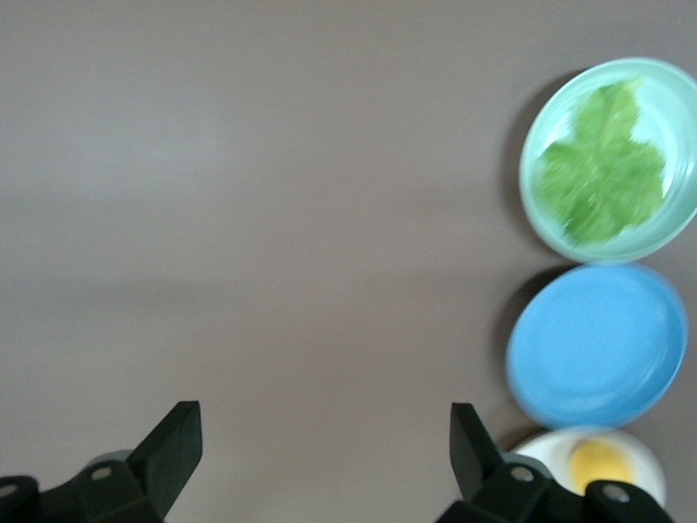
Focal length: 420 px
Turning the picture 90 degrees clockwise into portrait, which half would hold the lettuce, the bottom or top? bottom
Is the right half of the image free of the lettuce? no
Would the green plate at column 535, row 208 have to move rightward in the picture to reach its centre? no
